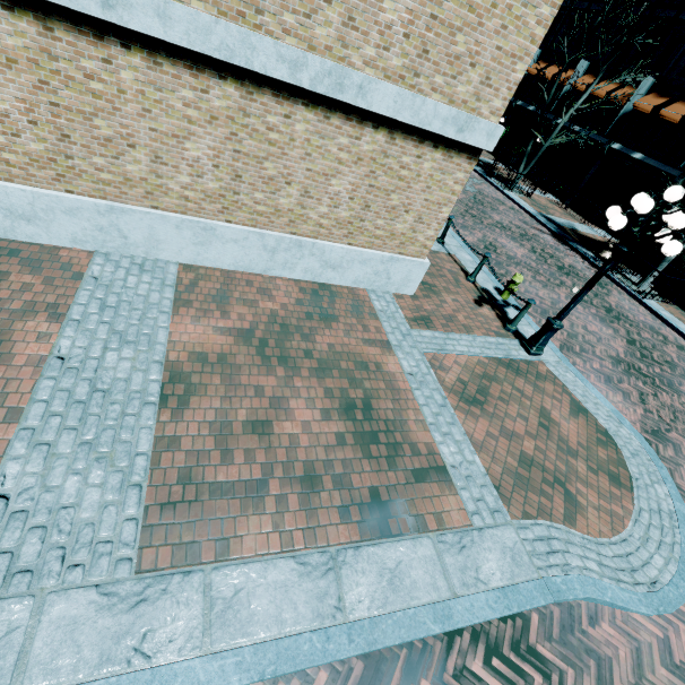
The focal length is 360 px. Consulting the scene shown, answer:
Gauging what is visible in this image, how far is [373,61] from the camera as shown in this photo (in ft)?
17.0

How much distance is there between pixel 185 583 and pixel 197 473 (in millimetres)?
1056

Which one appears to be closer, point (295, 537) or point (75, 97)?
point (295, 537)

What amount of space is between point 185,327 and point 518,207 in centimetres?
1916

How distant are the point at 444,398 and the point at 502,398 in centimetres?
130

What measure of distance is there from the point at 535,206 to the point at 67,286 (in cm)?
2186

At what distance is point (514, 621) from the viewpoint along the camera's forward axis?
13.0ft

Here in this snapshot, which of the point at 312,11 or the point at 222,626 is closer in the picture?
the point at 222,626

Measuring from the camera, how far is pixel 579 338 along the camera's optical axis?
983cm

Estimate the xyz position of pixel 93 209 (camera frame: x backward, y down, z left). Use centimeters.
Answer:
(-556, -205, 387)

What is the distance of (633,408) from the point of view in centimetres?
808

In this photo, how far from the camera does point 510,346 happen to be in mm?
8047

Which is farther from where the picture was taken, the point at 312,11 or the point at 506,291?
the point at 506,291

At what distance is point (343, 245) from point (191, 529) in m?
5.39

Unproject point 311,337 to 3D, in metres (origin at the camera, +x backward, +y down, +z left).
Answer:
(-6.16, -0.08, 0.54)

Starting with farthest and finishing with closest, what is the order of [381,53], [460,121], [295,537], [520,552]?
1. [460,121]
2. [381,53]
3. [520,552]
4. [295,537]

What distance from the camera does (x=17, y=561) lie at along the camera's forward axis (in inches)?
114

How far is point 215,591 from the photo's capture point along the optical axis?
10.4ft

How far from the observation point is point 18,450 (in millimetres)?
3477

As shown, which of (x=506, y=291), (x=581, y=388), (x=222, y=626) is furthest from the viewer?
(x=506, y=291)

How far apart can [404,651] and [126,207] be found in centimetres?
683

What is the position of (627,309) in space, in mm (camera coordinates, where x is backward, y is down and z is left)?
(-12845, -1150, -9947)

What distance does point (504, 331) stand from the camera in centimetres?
850
